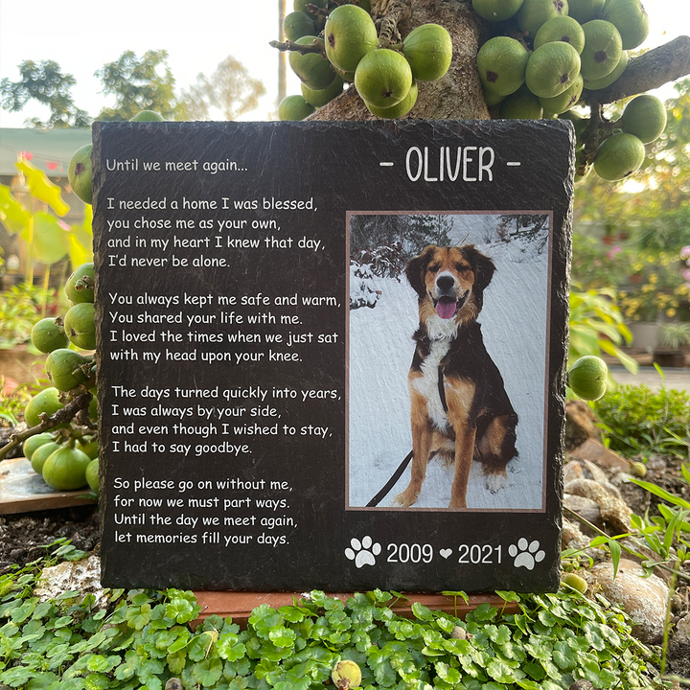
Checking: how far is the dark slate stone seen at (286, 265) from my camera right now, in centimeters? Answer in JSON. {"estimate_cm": 38.2}
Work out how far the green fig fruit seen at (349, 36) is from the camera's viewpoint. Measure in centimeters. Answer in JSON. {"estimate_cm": 35.8}
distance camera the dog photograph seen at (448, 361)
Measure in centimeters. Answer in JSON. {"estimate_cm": 38.7}
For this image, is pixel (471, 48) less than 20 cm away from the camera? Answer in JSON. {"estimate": false}
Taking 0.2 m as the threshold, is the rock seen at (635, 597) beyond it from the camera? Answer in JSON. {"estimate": true}
